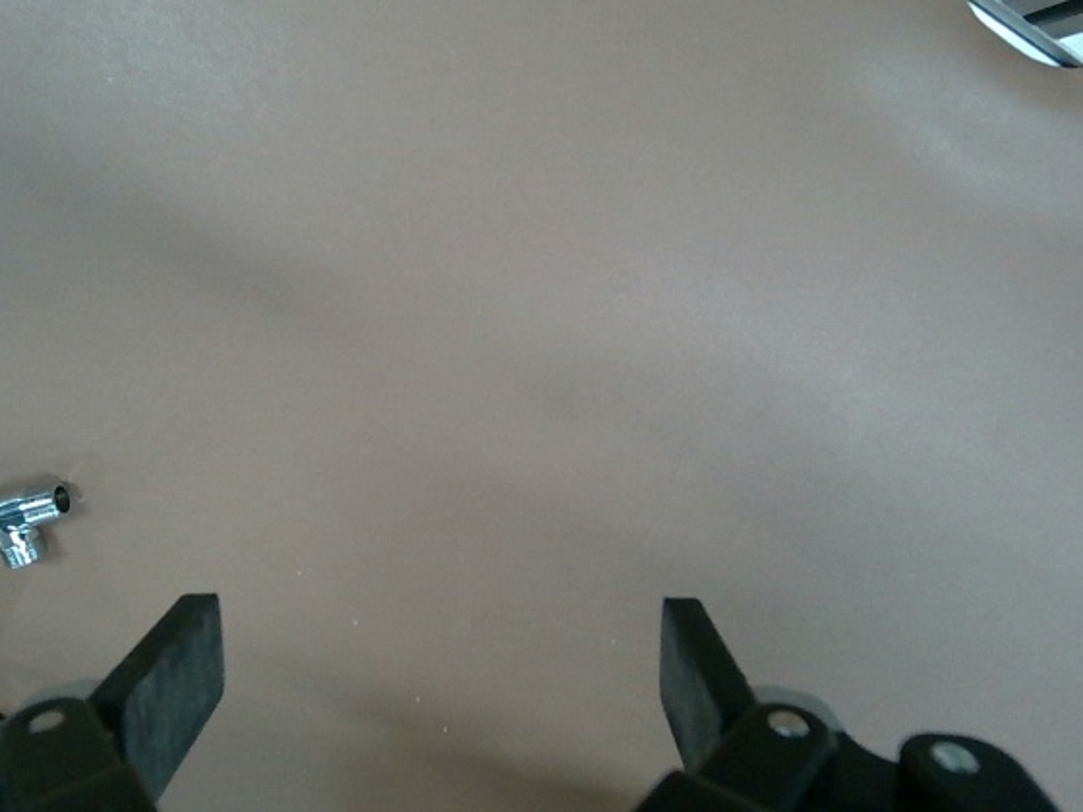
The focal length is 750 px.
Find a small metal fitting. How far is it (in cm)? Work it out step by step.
Position in the image: (6, 521)
Edges: (3, 494), (16, 568)
Apparent size = √((16 − 3)² + (568 − 494)²) = 75 px
True size ≈ 4.0 cm
Depth = focal length × true size / apparent size = 750 × 4.0 / 75 = 40.0 cm
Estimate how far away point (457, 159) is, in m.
0.375
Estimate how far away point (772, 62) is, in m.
0.376
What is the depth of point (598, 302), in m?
0.393
